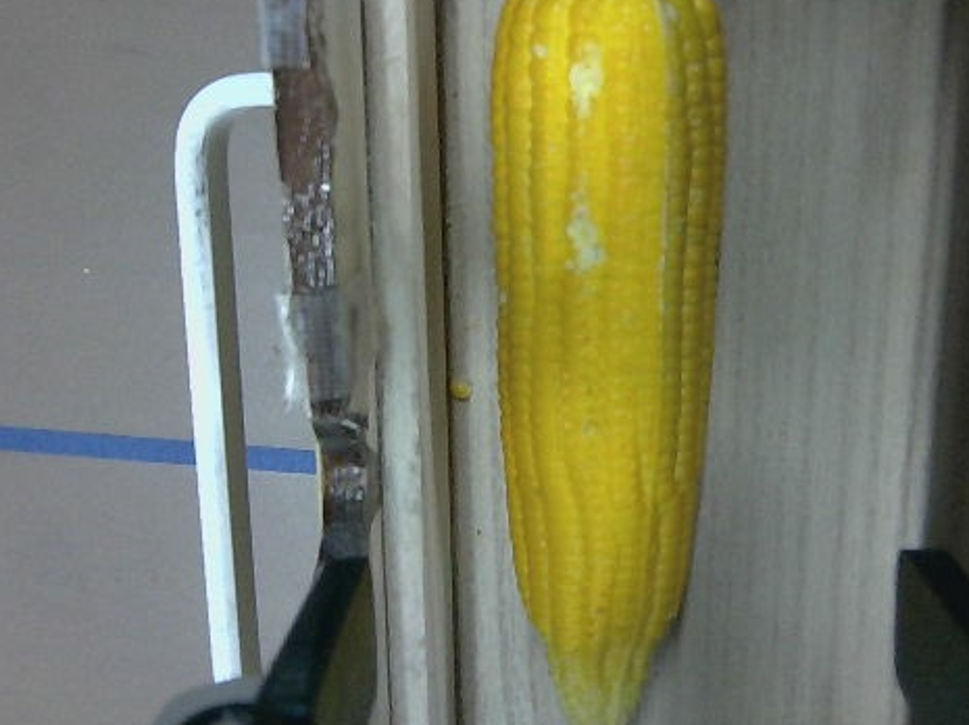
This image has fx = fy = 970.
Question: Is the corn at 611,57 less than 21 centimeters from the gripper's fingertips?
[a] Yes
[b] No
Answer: a

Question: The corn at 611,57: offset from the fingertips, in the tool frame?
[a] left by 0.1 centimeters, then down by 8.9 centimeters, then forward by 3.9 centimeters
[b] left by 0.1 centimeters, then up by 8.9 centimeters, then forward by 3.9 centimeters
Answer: b

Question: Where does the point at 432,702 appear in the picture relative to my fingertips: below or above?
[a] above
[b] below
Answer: b

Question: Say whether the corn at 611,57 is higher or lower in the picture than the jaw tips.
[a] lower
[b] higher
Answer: b

